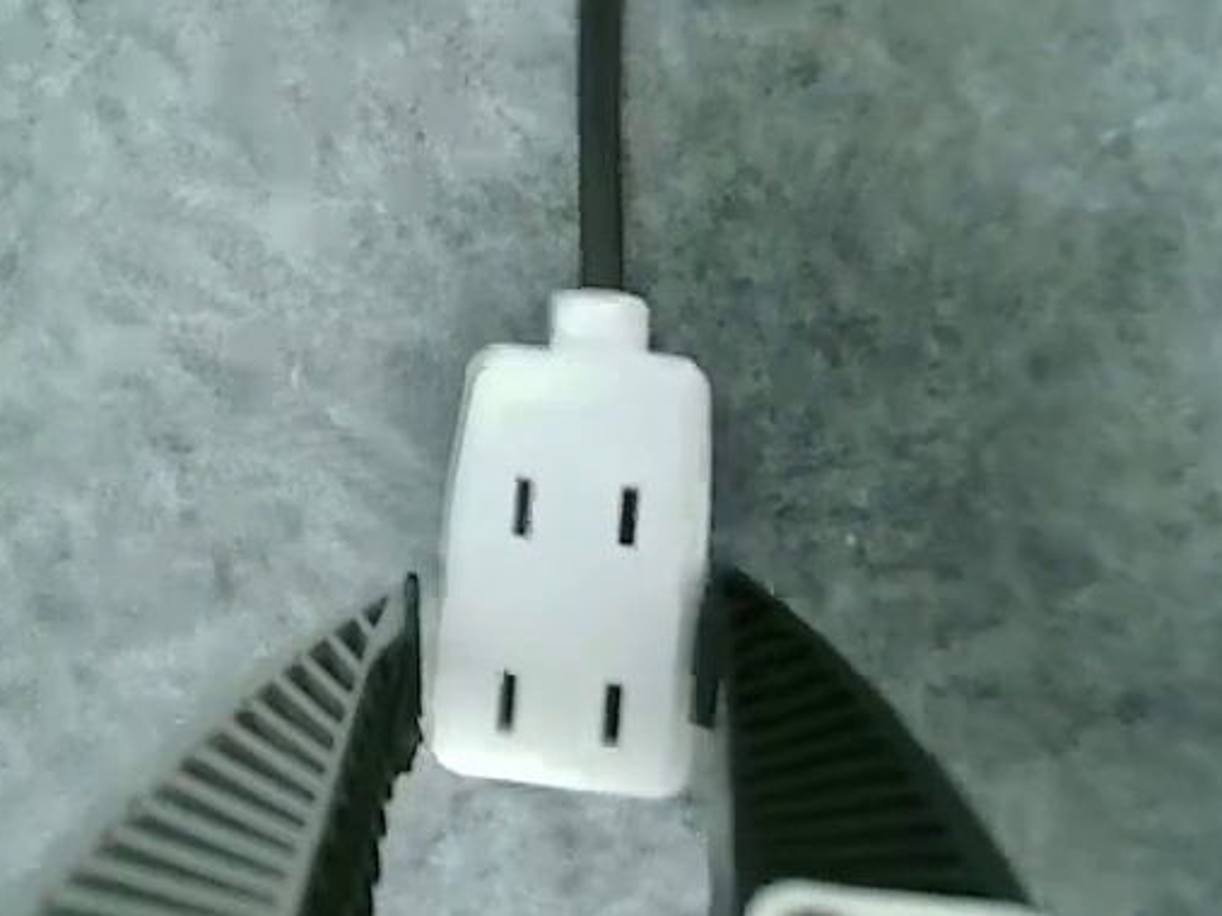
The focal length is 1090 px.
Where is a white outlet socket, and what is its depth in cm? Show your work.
Position in the image: (572, 579)
Endpoints: (549, 786), (599, 290)
Span in pixels = √((599 − 549)² + (786 − 290)²) = 499 px
Physical span ≈ 5.6 cm
Distance = focal length × physical span / span in pixels = 1090 × 5.6 / 499 = 12.2 cm
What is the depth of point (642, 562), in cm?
12.0
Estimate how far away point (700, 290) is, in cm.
13.8
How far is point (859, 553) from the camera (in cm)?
13.7
